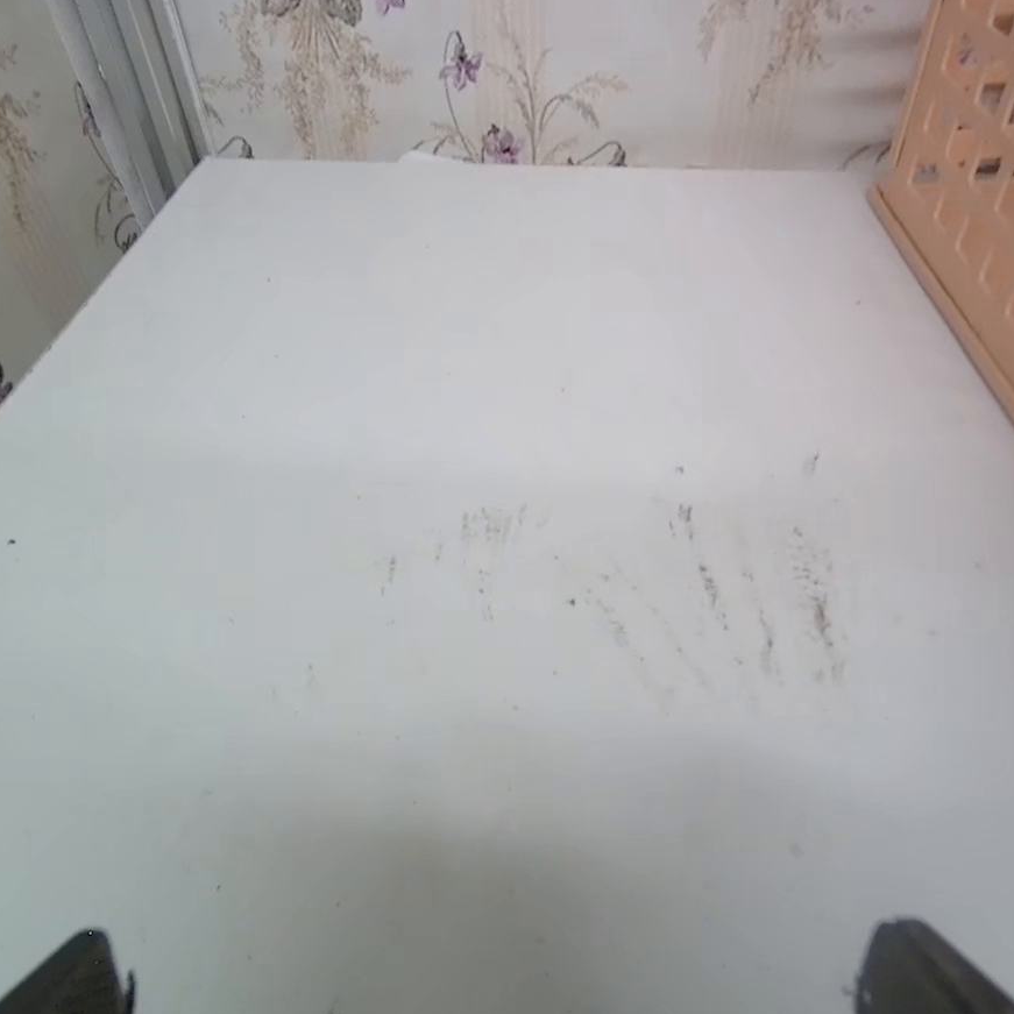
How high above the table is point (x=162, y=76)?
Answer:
about 0.035 meters
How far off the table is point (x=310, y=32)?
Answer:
about 0.048 meters
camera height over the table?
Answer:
about 0.183 meters
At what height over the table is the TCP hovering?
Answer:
about 0.079 meters
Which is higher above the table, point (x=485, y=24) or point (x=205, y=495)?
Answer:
point (x=485, y=24)
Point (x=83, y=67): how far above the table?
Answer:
about 0.047 meters
